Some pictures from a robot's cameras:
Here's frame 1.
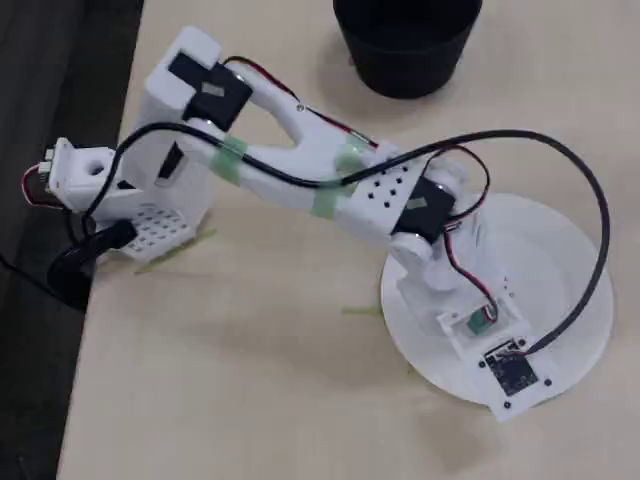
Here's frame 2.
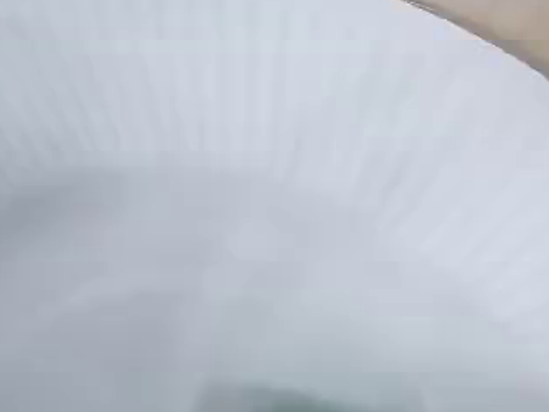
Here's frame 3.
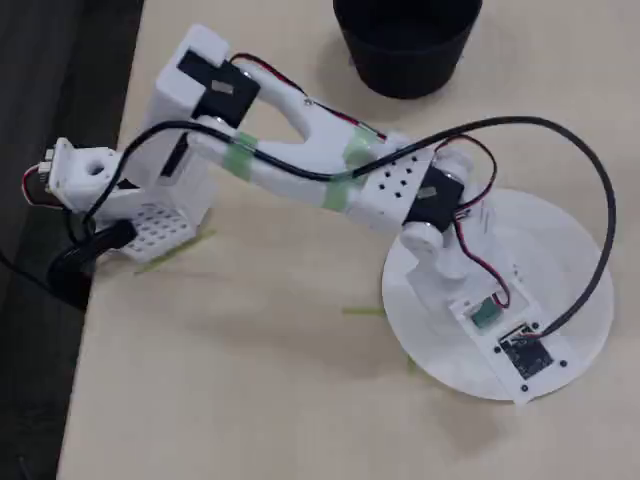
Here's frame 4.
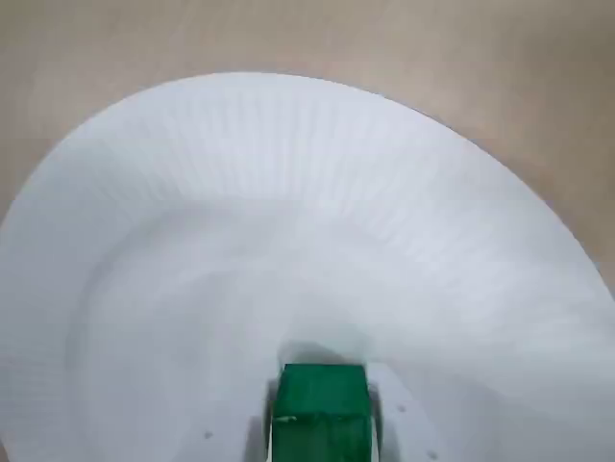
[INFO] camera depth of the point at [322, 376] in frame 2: 10.4cm
